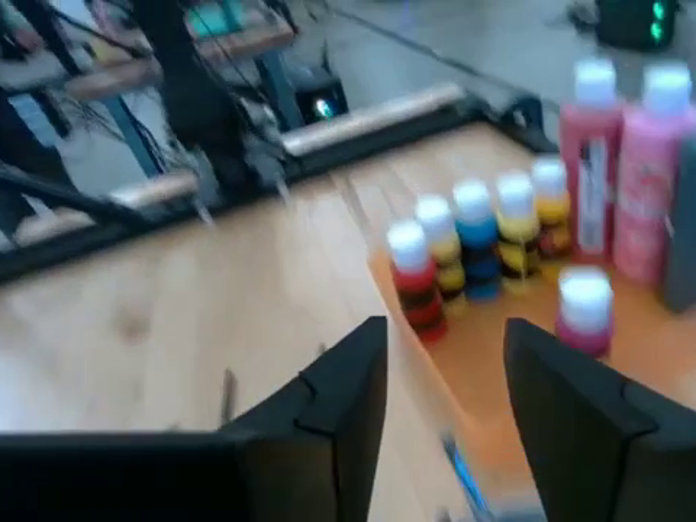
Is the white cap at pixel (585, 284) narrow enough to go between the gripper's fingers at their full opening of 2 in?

Yes.

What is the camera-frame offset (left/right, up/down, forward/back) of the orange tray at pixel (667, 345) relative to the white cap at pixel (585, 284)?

3.5 in to the right, then 1.9 in down, then 2.9 in forward.

